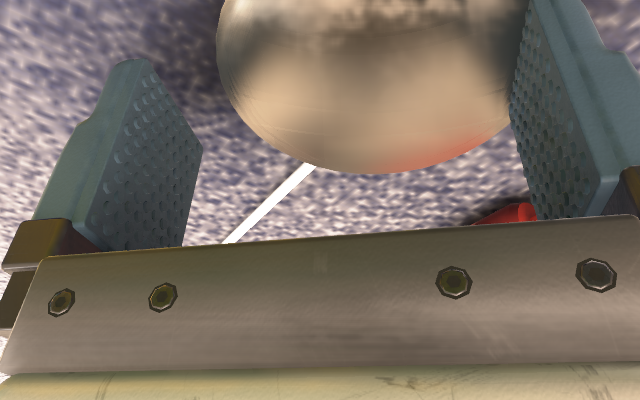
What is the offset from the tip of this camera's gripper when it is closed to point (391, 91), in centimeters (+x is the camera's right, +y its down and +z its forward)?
(1.5, 0.1, 0.1)

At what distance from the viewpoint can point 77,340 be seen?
0.07 meters

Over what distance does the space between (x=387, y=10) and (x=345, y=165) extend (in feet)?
0.19

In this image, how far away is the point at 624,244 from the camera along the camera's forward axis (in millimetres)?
61

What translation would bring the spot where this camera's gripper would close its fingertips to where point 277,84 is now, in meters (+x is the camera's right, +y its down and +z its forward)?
(-0.016, 0.000, 0.000)

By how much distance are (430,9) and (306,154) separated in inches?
2.44

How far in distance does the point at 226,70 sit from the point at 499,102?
0.08 metres

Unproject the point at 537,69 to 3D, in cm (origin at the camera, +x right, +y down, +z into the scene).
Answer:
(4.8, -2.9, 10.2)

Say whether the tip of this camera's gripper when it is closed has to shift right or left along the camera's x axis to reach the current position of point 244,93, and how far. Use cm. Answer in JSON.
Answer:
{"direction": "left", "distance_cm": 2.6}

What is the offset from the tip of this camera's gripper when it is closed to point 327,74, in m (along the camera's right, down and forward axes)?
(-0.003, -0.002, -0.003)

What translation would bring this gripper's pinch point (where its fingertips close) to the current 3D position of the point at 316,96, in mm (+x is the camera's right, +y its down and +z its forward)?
(-6, 2, 3)

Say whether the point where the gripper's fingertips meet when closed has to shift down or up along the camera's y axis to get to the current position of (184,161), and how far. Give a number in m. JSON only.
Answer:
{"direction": "down", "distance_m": 0.020}

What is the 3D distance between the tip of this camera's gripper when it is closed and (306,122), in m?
0.02

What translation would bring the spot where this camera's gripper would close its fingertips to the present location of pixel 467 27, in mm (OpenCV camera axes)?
(31, -10, -17)

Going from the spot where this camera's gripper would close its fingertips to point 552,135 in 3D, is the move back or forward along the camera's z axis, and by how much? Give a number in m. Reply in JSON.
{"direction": "back", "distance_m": 0.033}

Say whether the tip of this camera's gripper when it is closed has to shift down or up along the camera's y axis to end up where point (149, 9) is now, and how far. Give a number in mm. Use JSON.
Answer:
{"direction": "up", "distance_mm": 20}

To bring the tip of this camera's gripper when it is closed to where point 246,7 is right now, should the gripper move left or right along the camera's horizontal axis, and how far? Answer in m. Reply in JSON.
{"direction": "left", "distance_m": 0.022}

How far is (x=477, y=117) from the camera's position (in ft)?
0.45

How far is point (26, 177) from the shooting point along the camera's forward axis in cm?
19.0

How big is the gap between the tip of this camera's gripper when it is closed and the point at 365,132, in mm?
21
